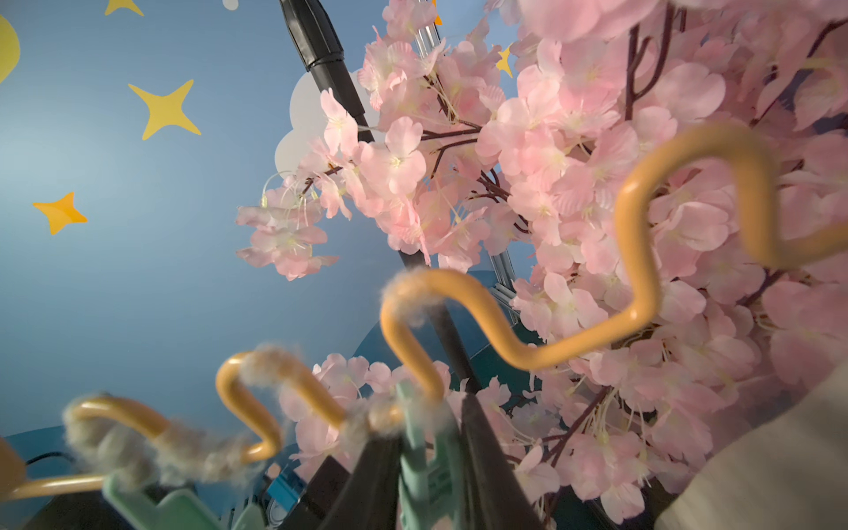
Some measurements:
[INFO] the teal clip at (x=431, y=486) fingertip range: 2 centimeters.
